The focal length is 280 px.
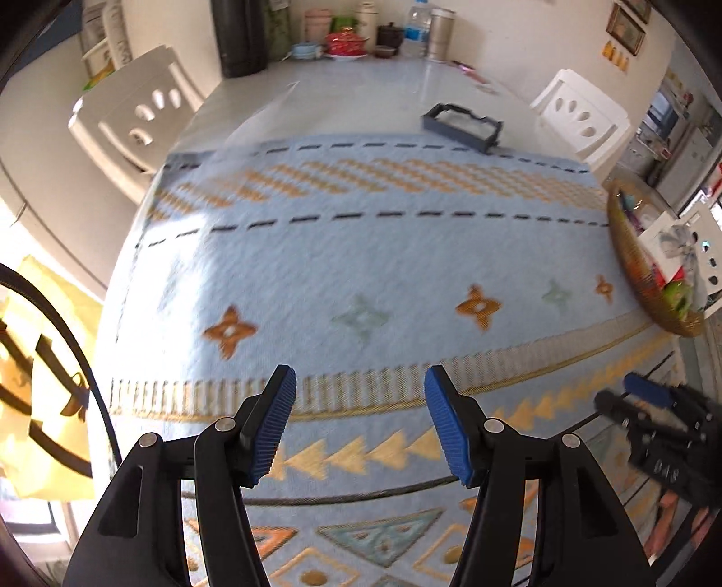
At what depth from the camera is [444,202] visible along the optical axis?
26.7cm

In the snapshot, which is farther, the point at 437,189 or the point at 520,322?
the point at 437,189

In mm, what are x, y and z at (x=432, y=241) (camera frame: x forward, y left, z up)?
(242, -69, 55)

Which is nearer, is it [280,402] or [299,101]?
[280,402]

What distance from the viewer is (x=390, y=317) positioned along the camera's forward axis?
0.679 feet

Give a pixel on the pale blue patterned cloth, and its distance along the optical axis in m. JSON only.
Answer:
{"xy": [361, 270], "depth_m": 0.224}

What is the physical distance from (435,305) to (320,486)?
0.158 metres

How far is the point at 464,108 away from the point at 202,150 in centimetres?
42.1

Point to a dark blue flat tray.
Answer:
(460, 126)

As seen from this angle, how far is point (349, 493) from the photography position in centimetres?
15.0

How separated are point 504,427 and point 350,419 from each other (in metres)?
0.120

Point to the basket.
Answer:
[632,267]

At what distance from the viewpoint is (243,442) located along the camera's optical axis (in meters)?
0.068

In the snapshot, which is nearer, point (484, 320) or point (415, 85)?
point (484, 320)

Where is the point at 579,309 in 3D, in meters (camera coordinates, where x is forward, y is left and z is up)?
(0.220, -0.230, -0.008)

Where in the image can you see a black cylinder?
(238,35)

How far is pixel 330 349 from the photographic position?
0.194 metres

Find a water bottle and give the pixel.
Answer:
(417, 27)

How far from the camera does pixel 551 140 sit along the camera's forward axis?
15.81 inches

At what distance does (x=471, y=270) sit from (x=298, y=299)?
0.494 feet

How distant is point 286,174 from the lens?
0.274m

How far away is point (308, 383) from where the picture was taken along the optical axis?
183 millimetres
